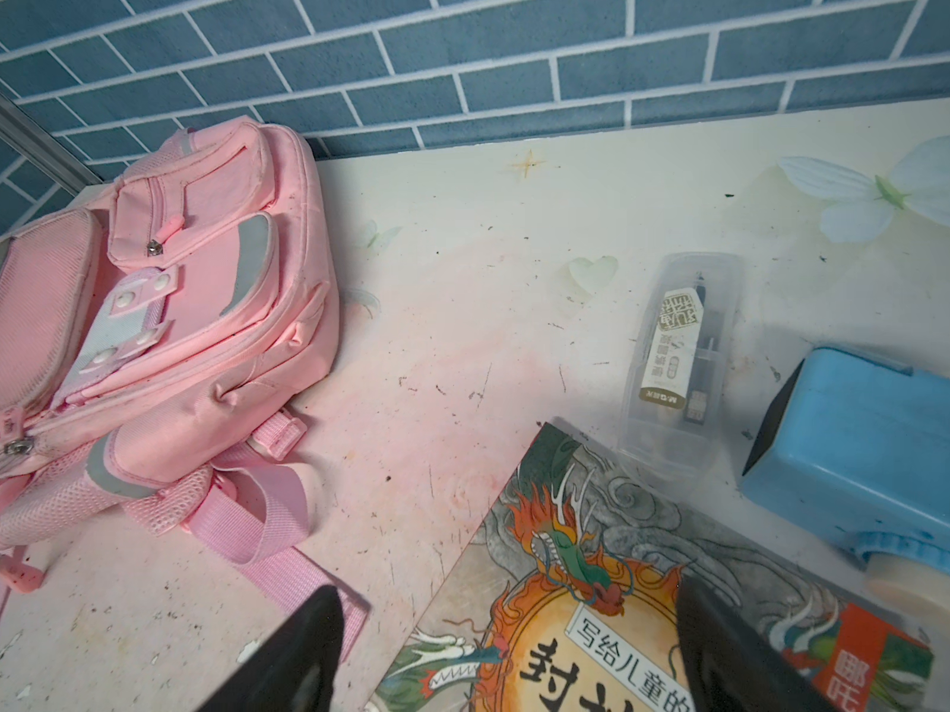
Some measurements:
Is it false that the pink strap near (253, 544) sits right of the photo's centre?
yes
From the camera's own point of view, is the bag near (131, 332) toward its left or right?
left
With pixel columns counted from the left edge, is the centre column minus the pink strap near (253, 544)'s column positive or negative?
positive
